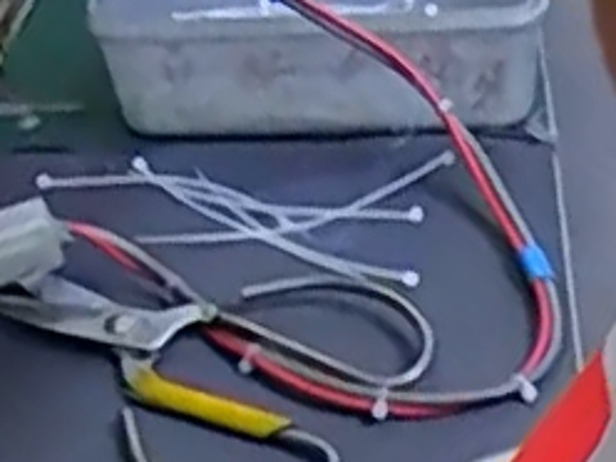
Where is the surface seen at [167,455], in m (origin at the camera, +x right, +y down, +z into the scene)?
(-0.051, 0.081, 0.534)

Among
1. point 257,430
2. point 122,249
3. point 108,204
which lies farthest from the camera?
point 108,204

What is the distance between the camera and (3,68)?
843 millimetres

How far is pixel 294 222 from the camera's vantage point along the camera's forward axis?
2.141 feet

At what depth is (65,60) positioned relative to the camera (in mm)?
897

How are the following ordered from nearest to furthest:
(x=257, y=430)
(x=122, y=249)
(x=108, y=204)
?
(x=257, y=430)
(x=122, y=249)
(x=108, y=204)

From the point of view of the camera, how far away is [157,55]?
704mm

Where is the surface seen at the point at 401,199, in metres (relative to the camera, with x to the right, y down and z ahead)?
(0.042, -0.014, 0.649)

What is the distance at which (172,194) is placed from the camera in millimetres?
685

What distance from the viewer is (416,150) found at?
660mm

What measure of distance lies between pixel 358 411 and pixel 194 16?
1.207ft

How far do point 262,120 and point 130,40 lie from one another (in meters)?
0.07

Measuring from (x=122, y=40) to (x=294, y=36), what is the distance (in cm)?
8.2

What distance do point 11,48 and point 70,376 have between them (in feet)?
1.06

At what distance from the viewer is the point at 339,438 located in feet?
1.74

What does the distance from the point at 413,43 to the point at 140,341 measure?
20.0 centimetres

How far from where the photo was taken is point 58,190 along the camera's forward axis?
700 mm

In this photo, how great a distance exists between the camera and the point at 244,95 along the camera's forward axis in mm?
708

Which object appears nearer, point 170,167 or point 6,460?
point 6,460

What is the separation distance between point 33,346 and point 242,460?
12.3 centimetres

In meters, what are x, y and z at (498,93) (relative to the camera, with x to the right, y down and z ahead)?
(0.091, -0.066, 0.690)

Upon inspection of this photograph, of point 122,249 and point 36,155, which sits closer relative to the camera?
point 122,249

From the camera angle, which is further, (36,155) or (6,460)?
(36,155)
